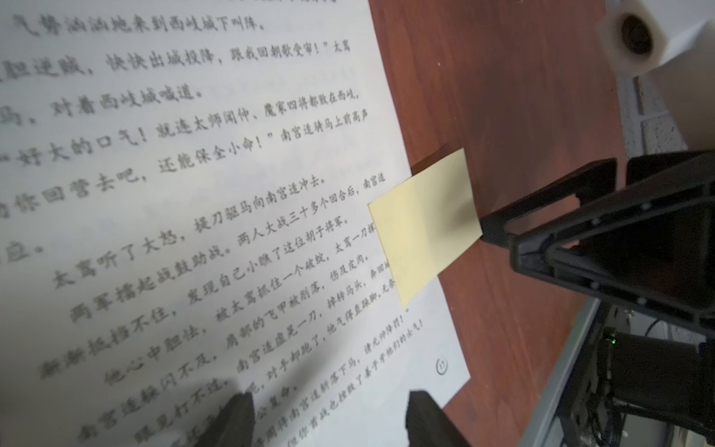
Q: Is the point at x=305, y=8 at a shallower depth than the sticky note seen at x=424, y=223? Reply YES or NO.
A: YES.
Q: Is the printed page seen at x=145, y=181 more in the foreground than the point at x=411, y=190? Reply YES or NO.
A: YES.
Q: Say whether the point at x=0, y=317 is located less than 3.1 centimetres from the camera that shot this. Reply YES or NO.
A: NO.
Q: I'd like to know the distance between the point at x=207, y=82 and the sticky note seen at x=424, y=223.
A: Approximately 114 millimetres.
